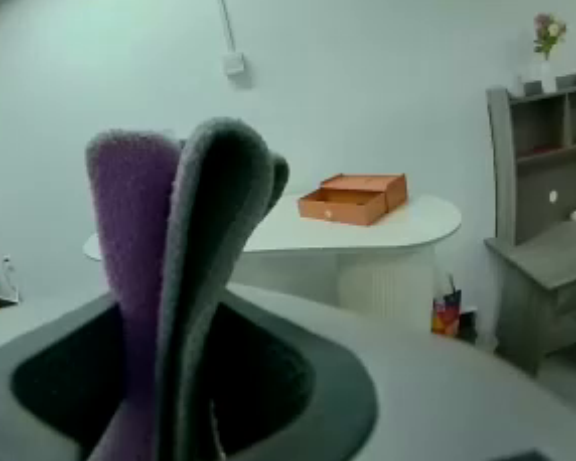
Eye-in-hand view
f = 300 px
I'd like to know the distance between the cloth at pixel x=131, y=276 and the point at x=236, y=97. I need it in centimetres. 122.2 centimetres
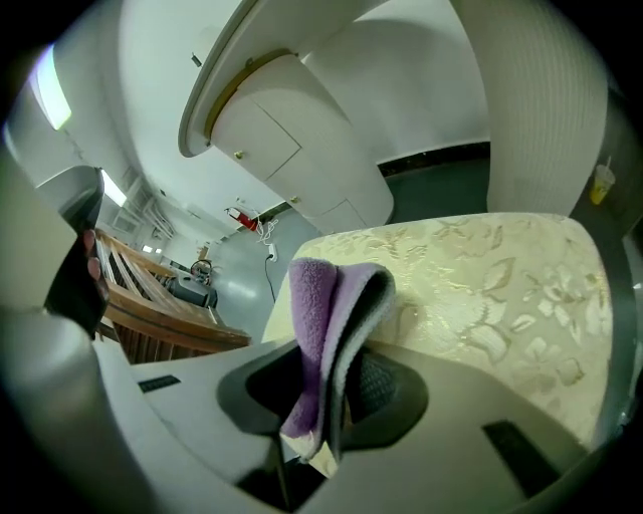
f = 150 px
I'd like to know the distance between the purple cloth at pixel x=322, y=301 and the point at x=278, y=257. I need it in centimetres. 118.2 centimetres
